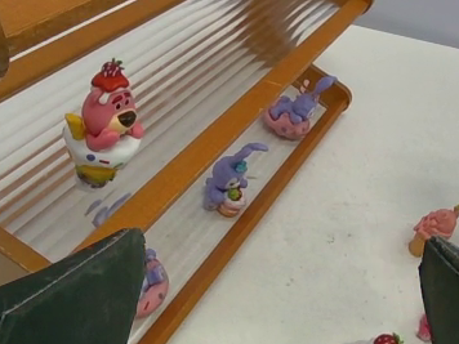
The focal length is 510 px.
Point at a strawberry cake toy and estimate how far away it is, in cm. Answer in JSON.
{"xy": [103, 134], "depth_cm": 26.1}
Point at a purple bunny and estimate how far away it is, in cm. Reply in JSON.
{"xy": [227, 177], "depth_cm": 48.8}
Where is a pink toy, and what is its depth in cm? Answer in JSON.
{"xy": [436, 224], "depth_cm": 55.5}
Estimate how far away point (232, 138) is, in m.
0.370
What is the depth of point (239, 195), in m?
0.514
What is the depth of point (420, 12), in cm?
91.7
